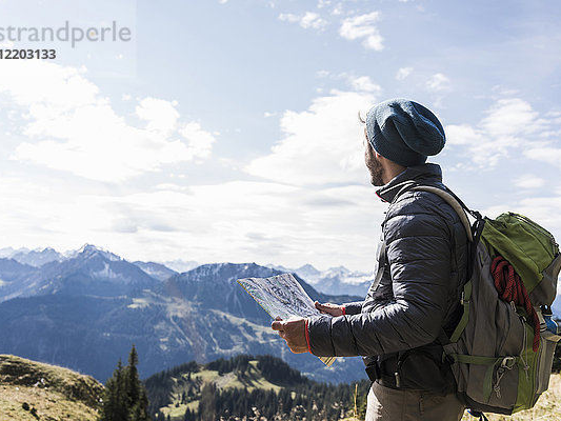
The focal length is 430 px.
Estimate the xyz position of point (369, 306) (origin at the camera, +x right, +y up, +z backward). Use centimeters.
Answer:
(66, -71, -310)

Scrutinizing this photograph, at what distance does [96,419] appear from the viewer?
32360mm

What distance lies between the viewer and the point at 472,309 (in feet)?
9.11

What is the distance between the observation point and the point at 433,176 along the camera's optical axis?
3157mm

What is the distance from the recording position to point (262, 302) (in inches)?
141

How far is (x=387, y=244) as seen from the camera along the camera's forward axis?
2.92 meters

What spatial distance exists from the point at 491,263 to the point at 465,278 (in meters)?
0.19

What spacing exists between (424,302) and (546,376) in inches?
49.6

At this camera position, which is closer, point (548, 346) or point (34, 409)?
point (548, 346)

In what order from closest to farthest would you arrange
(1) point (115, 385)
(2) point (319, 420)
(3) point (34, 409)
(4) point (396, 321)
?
(4) point (396, 321)
(2) point (319, 420)
(3) point (34, 409)
(1) point (115, 385)

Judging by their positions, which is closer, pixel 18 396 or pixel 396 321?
pixel 396 321

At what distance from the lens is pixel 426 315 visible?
2.64 m

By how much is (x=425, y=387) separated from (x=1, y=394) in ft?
107

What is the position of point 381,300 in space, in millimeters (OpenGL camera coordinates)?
(728, -646, -3035)

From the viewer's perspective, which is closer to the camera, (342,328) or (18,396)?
(342,328)

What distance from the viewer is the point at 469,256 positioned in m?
2.88

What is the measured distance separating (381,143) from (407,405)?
6.28 feet

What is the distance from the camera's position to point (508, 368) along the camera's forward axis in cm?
280

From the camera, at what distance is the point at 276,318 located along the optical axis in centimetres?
336

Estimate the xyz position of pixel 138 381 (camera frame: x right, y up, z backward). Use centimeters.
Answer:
(-1471, -1775, -4468)

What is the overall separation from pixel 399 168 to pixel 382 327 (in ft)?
4.06

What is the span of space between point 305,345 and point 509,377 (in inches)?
54.5

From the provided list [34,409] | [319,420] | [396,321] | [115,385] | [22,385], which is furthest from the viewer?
[115,385]
